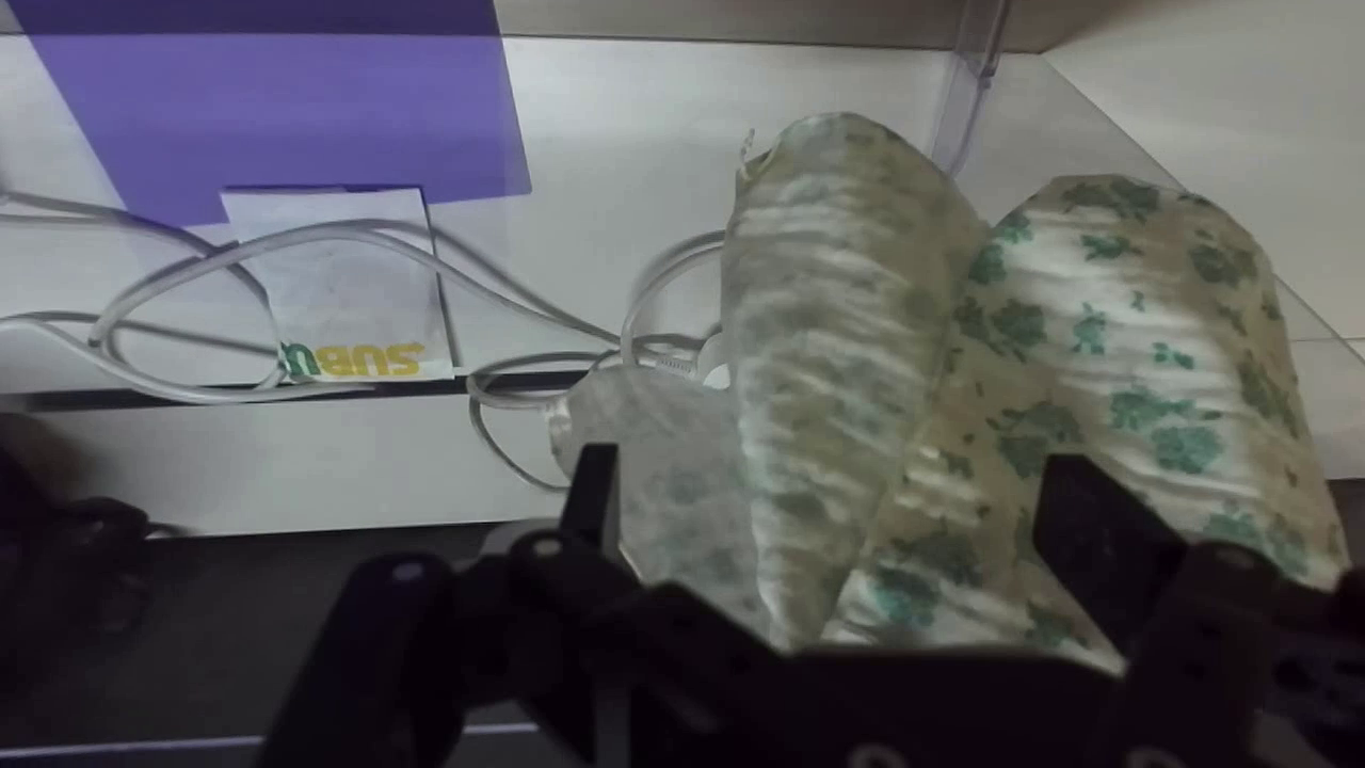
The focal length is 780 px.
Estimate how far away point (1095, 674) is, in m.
0.093
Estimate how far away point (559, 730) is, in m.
0.109
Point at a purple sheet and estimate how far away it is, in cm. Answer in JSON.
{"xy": [225, 92], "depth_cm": 46.5}
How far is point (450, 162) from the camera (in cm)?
50.4
